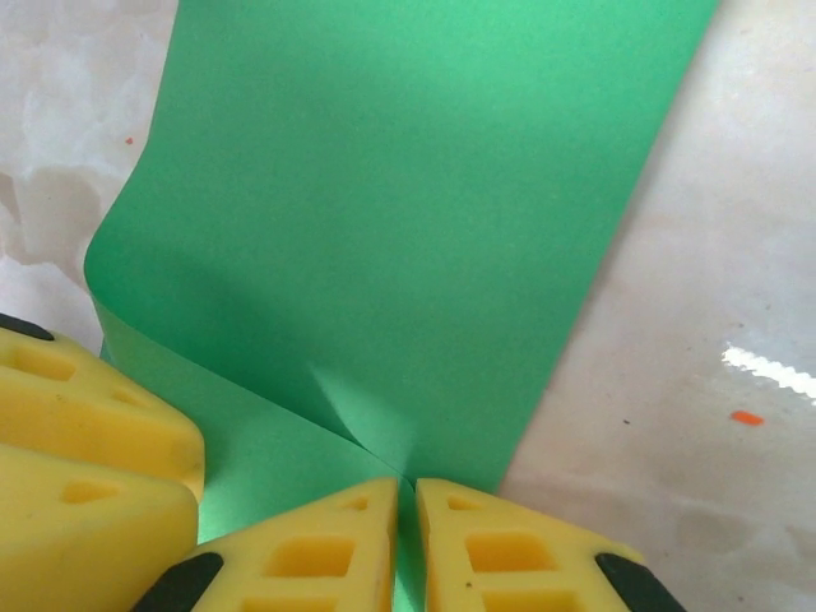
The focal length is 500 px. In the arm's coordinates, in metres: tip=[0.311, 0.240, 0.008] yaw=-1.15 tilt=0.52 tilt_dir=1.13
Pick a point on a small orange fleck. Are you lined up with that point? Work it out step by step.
Small orange fleck: at (743, 417)
Going straight down, the gripper lands at: (412, 500)
Error right in the picture ≈ 0.052 m
Error up in the picture ≈ 0.021 m
Picture right, in the arm's axes = (cos(yaw), sin(yaw)) = (cos(-1.15), sin(-1.15)) = (0.408, -0.913)
Picture up, in the arm's axes = (-sin(yaw), cos(yaw)) = (0.913, 0.408)
Move = error right × picture right + error up × picture up = 0.052 × (0.408, -0.913) + 0.021 × (0.913, 0.408) = (0.040, -0.039) m
Goal = tip + move = (0.311, 0.240) + (0.040, -0.039) = (0.351, 0.201) m
Distance to move = √(0.040² + (-0.039)²) = 0.056 m
Lined up (within 0.02 m)? 0.056 ≥ 0.02, so no
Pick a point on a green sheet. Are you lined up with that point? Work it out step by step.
Green sheet: at (349, 245)
Going straight down, the gripper lands at: (412, 500)
Error right in the picture ≈ -0.011 m
Error up in the picture ≈ 0.048 m
Picture right, in the arm's axes = (cos(yaw), sin(yaw)) = (cos(-1.15), sin(-1.15)) = (0.408, -0.913)
Picture up, in the arm's axes = (-sin(yaw), cos(yaw)) = (0.913, 0.408)
Move = error right × picture right + error up × picture up = -0.011 × (0.408, -0.913) + 0.048 × (0.913, 0.408) = (0.039, 0.030) m
Goal = tip + move = (0.311, 0.240) + (0.039, 0.030) = (0.350, 0.270) m
Distance to move = √(0.039² + 0.030²) = 0.049 m
Lined up (within 0.02 m)? 0.049 ≥ 0.02, so no
